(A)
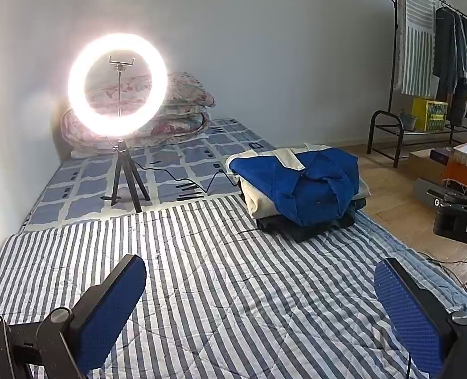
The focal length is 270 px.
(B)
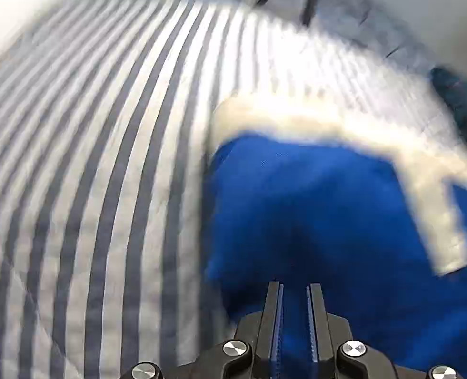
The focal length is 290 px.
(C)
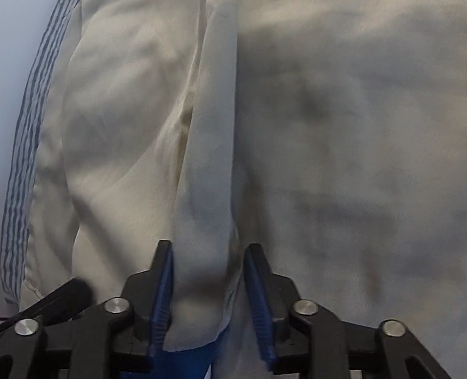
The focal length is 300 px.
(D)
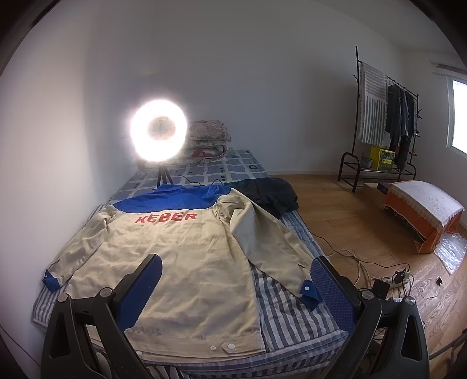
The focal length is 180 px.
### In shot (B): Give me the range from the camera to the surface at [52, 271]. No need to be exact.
Measured from the camera, the surface at [52, 271] is 15 centimetres away.

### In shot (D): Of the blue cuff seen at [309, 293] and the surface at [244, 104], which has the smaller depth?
Measured from the camera, the closer of the blue cuff seen at [309, 293] and the surface at [244, 104] is the blue cuff seen at [309, 293].

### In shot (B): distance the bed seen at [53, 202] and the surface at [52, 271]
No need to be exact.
The bed seen at [53, 202] and the surface at [52, 271] are 5 centimetres apart.

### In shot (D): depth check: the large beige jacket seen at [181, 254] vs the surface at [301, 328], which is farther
As for the large beige jacket seen at [181, 254] and the surface at [301, 328], the farther away is the large beige jacket seen at [181, 254].

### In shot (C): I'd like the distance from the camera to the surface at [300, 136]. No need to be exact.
The surface at [300, 136] is at a depth of 12 centimetres.

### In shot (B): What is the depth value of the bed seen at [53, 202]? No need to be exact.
In camera coordinates, the bed seen at [53, 202] has a depth of 17 centimetres.

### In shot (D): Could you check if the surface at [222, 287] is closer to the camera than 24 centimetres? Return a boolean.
false

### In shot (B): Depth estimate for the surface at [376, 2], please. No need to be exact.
Looking through the camera, the surface at [376, 2] is about 118 centimetres away.

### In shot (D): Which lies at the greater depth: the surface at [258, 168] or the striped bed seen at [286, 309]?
Of the two, the surface at [258, 168] and the striped bed seen at [286, 309], the farther is the surface at [258, 168].

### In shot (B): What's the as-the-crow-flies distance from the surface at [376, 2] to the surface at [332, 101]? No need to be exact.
Going straight from the surface at [376, 2] to the surface at [332, 101] covers 135 centimetres.

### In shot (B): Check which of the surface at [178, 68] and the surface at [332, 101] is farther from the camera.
Of the surface at [178, 68] and the surface at [332, 101], the camera is farther from the surface at [332, 101].

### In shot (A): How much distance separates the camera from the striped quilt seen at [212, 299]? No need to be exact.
The striped quilt seen at [212, 299] appears at a camera distance of 46 centimetres.

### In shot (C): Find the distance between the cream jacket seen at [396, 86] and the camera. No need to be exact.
The range from the camera to the cream jacket seen at [396, 86] is 10 centimetres.

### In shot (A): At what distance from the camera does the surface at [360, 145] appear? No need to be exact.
From the lens, the surface at [360, 145] is about 226 centimetres away.

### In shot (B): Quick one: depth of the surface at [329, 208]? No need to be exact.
The camera sees the surface at [329, 208] at a depth of 15 centimetres.

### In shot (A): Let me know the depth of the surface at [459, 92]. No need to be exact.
The surface at [459, 92] is at a depth of 176 centimetres.

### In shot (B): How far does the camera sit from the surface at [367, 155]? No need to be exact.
The surface at [367, 155] is at a depth of 19 centimetres.

